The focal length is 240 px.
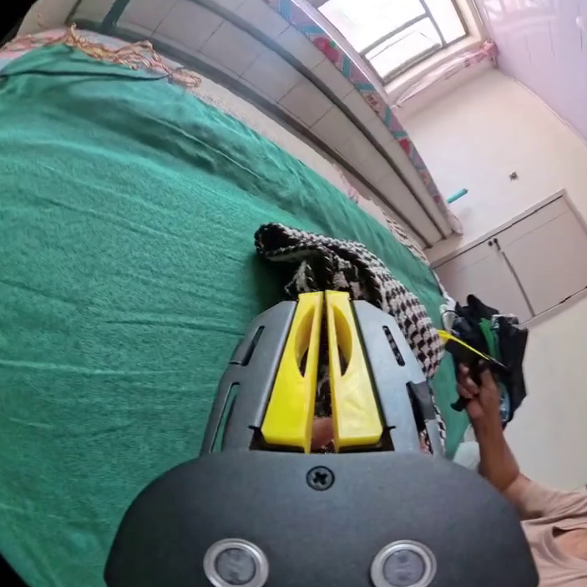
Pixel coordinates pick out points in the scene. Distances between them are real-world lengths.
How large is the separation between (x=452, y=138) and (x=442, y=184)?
0.86 metres

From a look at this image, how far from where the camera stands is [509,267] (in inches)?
77.85

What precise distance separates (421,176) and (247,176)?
1.83 m

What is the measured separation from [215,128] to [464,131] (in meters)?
3.93

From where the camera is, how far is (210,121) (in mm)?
365

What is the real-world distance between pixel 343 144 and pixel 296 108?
40.0 cm

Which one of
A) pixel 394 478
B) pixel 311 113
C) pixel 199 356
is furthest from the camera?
pixel 311 113

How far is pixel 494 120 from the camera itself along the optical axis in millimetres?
2020

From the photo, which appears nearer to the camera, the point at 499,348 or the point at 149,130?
the point at 149,130

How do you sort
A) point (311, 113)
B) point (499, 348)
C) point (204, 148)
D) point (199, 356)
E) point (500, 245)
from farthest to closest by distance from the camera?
point (500, 245) > point (311, 113) > point (499, 348) > point (204, 148) > point (199, 356)

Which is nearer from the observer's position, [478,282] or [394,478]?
[394,478]

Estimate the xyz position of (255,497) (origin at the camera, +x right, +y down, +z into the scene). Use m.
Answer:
(-0.011, 0.048, 0.043)

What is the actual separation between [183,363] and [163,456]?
0.08 m

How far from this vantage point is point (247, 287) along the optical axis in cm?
28.8

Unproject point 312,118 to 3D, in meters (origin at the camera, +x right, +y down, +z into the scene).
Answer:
(0.077, -0.993, 1.127)

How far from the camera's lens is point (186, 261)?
0.24 meters

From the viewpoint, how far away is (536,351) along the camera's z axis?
1622 mm

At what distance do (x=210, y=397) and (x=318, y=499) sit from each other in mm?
182

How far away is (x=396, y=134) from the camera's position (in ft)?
4.10

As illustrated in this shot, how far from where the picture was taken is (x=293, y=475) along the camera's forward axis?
4.7 centimetres

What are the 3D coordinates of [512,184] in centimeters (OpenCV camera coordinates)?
(272.0, -144.2, 194.0)

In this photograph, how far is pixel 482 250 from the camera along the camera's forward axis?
2.24 m

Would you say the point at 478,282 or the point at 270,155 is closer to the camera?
the point at 270,155
